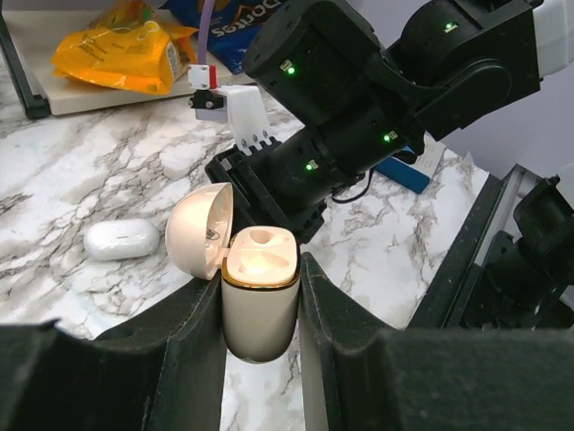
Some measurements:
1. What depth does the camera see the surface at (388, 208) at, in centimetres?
52.8 centimetres
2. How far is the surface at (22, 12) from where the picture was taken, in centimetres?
57.2 centimetres
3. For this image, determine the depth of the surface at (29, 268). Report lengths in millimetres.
336 millimetres
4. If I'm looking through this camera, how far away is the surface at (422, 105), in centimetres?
23.2 centimetres
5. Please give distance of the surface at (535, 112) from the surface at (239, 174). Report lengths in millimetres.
574 millimetres
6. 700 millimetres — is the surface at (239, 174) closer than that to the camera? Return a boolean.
True
